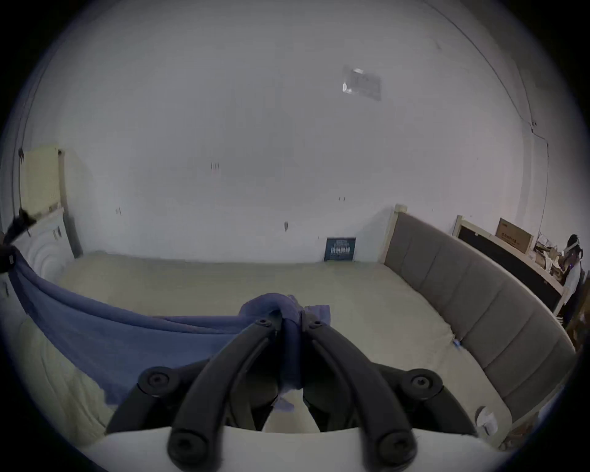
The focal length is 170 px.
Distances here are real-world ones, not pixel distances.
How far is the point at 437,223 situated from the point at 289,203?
3.660ft

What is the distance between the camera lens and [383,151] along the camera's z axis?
0.764 metres

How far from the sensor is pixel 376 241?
38.23 inches

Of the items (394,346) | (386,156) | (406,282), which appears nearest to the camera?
(394,346)

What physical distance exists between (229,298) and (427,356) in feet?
2.262

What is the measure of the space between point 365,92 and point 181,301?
3.970 ft

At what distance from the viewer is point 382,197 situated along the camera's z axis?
0.864 m

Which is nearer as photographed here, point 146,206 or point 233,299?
point 233,299

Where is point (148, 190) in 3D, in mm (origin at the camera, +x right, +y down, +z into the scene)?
(-717, -227, 637)

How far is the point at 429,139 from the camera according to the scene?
760 millimetres

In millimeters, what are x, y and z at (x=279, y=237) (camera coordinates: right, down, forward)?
(-79, 6, 859)

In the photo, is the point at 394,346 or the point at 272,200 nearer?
the point at 394,346

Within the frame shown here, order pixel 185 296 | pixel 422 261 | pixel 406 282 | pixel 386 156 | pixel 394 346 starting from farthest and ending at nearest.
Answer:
pixel 386 156, pixel 406 282, pixel 422 261, pixel 185 296, pixel 394 346

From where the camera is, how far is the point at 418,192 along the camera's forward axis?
2.932 feet

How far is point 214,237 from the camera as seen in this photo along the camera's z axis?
0.797 meters

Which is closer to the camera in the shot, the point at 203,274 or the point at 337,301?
the point at 337,301

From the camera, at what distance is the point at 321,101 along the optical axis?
0.629 meters

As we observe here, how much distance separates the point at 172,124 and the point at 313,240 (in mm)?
903

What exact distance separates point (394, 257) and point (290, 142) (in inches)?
30.18

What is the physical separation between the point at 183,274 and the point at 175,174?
455 mm

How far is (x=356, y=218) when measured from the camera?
0.890 metres

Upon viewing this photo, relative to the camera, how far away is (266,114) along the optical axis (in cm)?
62.1

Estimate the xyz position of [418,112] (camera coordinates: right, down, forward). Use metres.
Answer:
(0.730, -0.732, 0.685)
